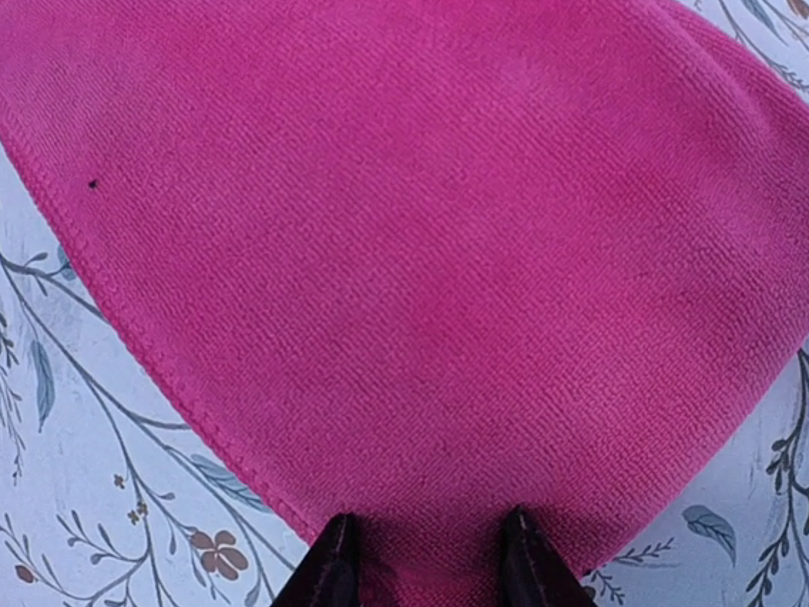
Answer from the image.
- Do you know how far the fingertips are from the pink towel at column 463, row 232, in inches? Return JSON.
- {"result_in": 2.5}
